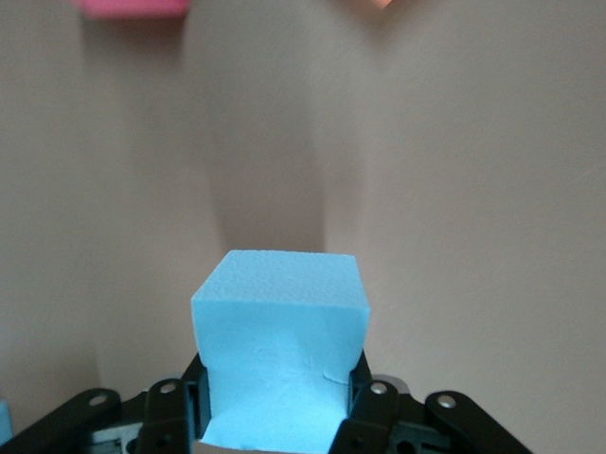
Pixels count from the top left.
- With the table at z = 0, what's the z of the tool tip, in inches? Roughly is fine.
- 3 in
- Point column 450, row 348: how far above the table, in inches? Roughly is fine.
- 0 in
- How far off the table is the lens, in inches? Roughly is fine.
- 9 in
